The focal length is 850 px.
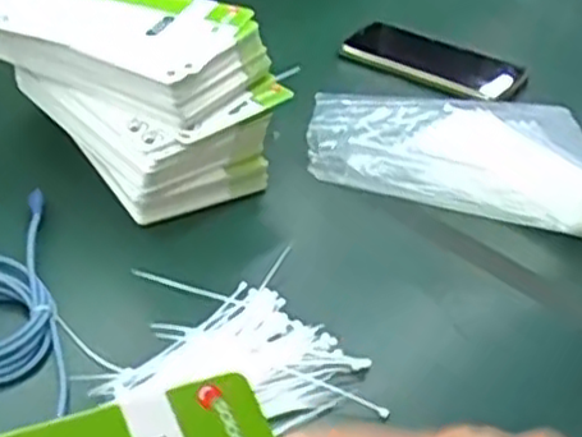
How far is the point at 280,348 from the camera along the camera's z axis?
46.6 centimetres

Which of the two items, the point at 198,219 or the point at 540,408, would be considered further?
the point at 198,219

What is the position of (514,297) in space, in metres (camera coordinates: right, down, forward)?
(0.139, 0.049, 0.530)

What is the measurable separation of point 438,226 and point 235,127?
0.508 feet

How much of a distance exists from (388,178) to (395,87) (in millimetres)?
178

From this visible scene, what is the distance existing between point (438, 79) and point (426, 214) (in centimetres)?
18.7

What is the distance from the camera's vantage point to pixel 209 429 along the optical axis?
262 millimetres

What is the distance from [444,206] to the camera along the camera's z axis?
1.977ft

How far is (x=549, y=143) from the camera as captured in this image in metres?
0.67

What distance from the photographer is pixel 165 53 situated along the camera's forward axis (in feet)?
1.77

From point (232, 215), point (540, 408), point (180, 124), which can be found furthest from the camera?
point (232, 215)

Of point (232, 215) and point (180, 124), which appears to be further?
point (232, 215)

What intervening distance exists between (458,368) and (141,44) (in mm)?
282

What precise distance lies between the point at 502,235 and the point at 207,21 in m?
0.25

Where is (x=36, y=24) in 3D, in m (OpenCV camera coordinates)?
(-0.166, -0.127, 0.560)

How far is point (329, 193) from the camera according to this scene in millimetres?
600

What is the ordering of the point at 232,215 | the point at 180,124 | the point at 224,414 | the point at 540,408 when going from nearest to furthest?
the point at 224,414 → the point at 540,408 → the point at 180,124 → the point at 232,215

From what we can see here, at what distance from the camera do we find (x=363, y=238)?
1.875 ft

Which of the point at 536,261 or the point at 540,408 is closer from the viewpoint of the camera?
the point at 540,408

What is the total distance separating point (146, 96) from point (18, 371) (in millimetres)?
186

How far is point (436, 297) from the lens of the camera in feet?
1.75

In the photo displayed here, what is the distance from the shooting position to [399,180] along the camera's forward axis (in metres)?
0.62

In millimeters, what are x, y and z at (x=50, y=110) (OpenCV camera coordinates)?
(-173, -78, 616)
